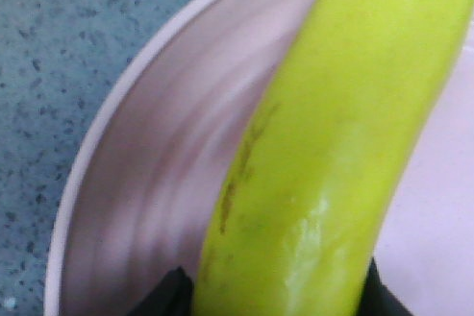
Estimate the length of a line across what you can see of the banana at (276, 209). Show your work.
Real size ≈ 3.7 cm
Opposite edges: (220, 193), (375, 239)
Apparent size = √((375 - 220)² + (239 - 193)²) = 162 px
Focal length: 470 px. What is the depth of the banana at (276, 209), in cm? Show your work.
Depth = focal length · real size / apparent size = 470 · 3.7 / 162 = 10.7 cm
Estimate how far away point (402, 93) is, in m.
0.109
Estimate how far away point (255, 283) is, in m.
0.097
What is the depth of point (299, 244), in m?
0.097
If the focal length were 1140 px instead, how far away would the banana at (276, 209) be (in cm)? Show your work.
Depth = focal length · real size / apparent size = 1140 · 3.7 / 162 = 26.0 cm
